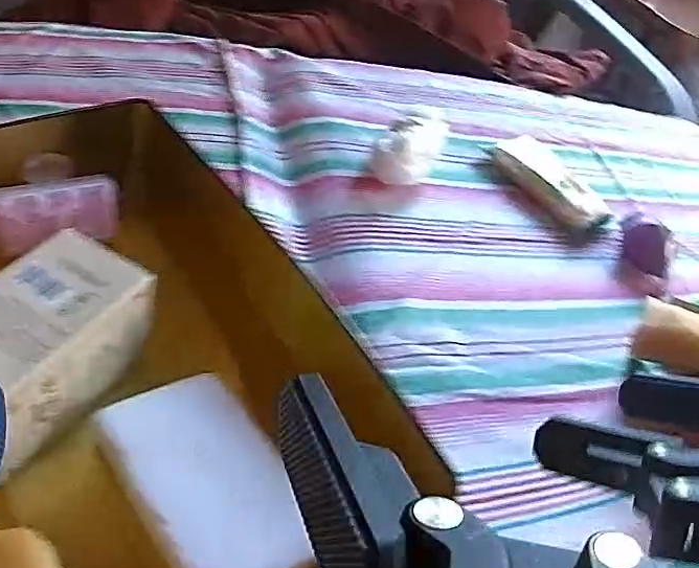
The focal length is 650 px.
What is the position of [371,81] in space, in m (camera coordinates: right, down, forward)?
(0.025, -0.173, 0.545)

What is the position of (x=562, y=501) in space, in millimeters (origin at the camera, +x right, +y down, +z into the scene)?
(112, 106, 297)

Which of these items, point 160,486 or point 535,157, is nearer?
point 160,486

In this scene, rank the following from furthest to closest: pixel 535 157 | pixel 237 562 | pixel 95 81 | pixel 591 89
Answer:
pixel 591 89
pixel 535 157
pixel 95 81
pixel 237 562

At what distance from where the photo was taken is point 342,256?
0.379 m

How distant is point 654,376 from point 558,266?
19.5 centimetres

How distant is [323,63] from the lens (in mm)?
546

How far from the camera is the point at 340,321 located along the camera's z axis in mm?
268

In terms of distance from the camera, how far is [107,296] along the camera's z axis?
0.242 metres

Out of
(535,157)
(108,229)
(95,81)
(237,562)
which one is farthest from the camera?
(535,157)

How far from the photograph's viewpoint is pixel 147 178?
14.19 inches

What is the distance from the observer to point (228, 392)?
264mm

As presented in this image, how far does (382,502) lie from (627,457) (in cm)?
12.3

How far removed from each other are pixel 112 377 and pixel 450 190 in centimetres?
28.1

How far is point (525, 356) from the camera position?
362 millimetres

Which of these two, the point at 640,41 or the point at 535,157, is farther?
the point at 640,41

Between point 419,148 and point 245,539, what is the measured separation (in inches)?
11.19

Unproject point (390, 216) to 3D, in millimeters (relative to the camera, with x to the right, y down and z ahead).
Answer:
(27, -43, 414)

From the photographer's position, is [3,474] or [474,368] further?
[474,368]

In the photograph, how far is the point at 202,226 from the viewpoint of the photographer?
333mm

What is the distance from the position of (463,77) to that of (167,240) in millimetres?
382

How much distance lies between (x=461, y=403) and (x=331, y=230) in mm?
135

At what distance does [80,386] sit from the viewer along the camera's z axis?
9.54 inches
